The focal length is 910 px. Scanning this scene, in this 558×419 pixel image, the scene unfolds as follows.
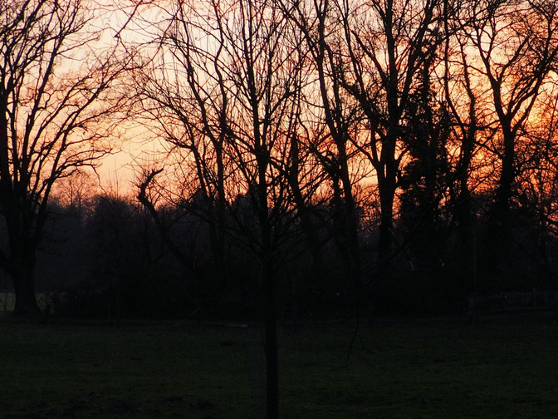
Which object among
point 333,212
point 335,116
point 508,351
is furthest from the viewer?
point 508,351

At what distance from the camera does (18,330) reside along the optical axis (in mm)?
35329

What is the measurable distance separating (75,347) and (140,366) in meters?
5.98

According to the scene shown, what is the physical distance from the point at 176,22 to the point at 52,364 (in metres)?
20.5

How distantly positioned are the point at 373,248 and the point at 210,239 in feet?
103

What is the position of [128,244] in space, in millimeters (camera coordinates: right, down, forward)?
(-6846, 1638, 42447)

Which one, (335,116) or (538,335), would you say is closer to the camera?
(335,116)

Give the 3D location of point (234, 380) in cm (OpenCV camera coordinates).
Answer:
(-98, 380, 2024)

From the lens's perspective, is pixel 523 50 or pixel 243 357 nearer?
pixel 523 50

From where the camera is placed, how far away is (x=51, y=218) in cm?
4597

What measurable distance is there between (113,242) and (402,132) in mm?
40510

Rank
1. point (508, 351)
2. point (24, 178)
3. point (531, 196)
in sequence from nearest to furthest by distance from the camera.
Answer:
point (531, 196) → point (508, 351) → point (24, 178)

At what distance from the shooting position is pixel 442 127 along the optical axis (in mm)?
3075

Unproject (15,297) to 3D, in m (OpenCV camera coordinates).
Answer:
(-13.12, 4.42, 46.88)

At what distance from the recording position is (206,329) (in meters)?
35.0

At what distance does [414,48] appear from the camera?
3300 millimetres

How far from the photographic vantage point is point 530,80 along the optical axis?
3.04 meters

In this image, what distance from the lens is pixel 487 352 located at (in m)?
24.4

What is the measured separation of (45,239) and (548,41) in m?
45.9

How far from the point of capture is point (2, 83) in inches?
137

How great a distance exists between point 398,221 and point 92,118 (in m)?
11.2

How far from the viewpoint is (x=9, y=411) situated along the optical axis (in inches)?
628
